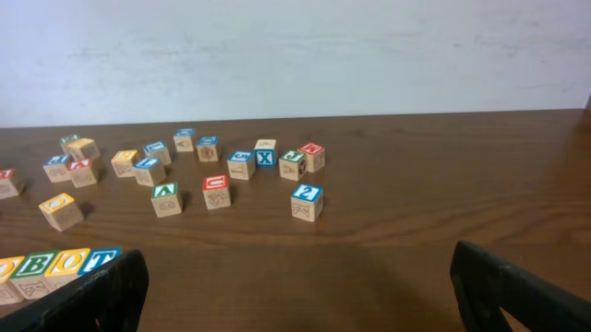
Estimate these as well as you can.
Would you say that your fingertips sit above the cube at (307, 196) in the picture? no
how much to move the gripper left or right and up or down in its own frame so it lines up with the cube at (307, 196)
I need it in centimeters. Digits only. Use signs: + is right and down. (1.5, 10.6)
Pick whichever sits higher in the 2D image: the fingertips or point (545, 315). the fingertips
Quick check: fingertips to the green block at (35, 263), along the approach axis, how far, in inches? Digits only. 5.5
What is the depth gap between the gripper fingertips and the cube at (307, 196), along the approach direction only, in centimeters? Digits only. 22.6
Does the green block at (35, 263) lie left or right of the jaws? left
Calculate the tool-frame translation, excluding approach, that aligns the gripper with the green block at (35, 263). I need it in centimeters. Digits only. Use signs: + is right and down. (-24.2, 12.9)
